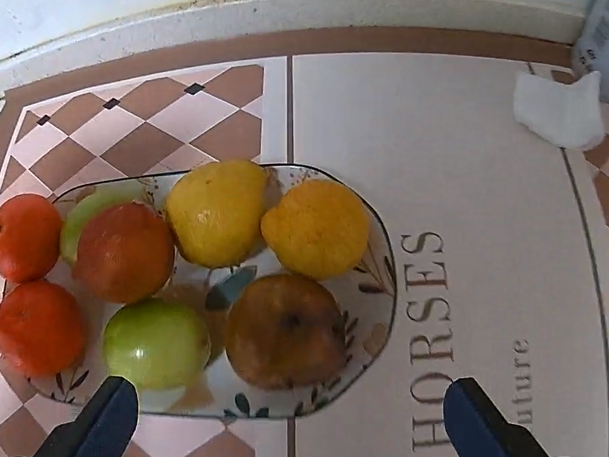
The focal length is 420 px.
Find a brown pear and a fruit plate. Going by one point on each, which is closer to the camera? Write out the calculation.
Brown pear: at (286, 325), depth: about 18.8 cm
Fruit plate: at (364, 292), depth: about 24.5 cm
Compare the depths: 18.8 < 24.5
Closer to the camera: brown pear
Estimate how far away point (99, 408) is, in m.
0.093
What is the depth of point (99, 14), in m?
0.314
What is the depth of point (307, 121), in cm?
30.9
